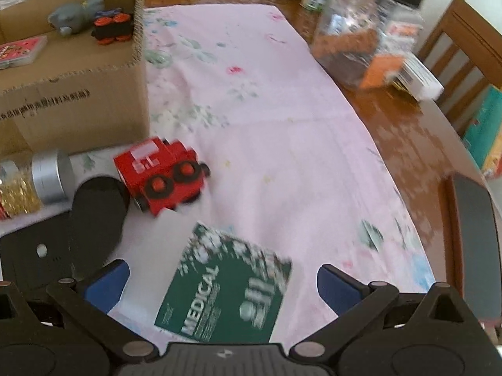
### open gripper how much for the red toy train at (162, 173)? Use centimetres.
Probably around 5.1 cm.

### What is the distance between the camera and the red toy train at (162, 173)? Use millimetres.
It's roughly 185 mm from the lens.

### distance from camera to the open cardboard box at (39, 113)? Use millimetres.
Close to 162 mm.

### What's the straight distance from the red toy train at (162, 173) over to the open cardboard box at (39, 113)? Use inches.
My estimate is 3.8 in.

